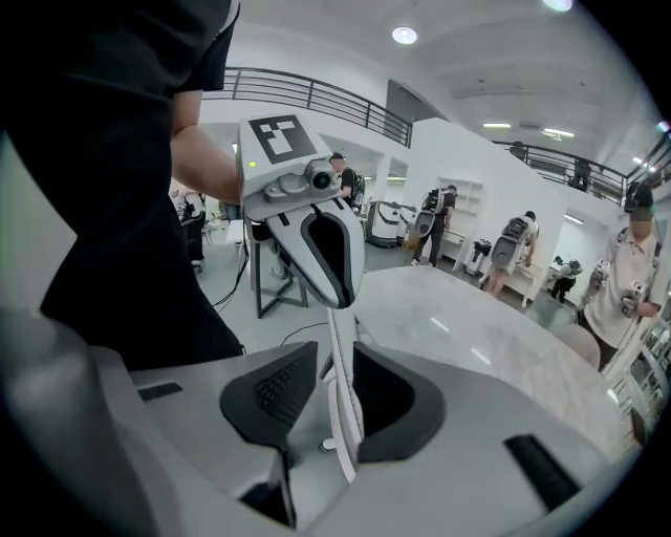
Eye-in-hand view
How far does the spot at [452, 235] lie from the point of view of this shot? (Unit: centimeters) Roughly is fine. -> 301 centimeters, roughly.
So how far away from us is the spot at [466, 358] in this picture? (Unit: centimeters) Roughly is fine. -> Depth: 28 centimeters.
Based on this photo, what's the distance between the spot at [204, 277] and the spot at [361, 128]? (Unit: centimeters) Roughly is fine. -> It comes to 449 centimeters.
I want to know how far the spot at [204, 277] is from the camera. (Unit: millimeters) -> Estimated at 1776 millimeters.
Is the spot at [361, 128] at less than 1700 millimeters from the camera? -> nope
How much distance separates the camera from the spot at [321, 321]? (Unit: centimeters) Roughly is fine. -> Its depth is about 138 centimeters.
